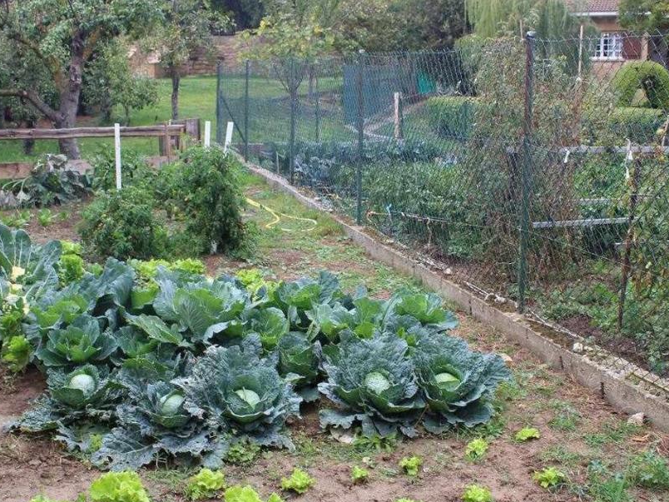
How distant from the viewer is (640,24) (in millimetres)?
26217

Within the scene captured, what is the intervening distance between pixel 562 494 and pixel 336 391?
1.29 m

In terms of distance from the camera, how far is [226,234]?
8.32 metres

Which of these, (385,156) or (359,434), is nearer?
(359,434)

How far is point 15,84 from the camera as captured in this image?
1505 centimetres

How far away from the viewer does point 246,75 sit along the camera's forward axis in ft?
49.5

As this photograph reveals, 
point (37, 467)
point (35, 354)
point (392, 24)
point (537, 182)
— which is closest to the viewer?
point (37, 467)

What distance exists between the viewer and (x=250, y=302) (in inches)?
208

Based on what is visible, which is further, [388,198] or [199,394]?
[388,198]

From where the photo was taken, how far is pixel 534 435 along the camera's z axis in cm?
422

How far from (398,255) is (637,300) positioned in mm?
2950

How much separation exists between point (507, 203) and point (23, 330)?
3516 millimetres

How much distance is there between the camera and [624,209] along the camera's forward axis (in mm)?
5283

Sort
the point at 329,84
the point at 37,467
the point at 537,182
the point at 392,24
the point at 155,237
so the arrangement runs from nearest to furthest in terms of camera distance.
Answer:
the point at 37,467 < the point at 537,182 < the point at 155,237 < the point at 329,84 < the point at 392,24

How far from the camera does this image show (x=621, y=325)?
5157mm

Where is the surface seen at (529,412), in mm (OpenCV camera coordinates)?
(1064, 880, 4583)

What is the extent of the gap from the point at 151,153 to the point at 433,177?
9.33m

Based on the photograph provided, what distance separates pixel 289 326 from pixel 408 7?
1108 inches

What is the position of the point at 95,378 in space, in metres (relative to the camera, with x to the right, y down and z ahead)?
(-1.25, 0.66, 4.38)

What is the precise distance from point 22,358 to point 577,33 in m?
21.5

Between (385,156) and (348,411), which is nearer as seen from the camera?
(348,411)

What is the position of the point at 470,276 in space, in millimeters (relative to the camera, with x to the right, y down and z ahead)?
(1106, 210, 6848)

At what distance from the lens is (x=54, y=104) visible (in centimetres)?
1873
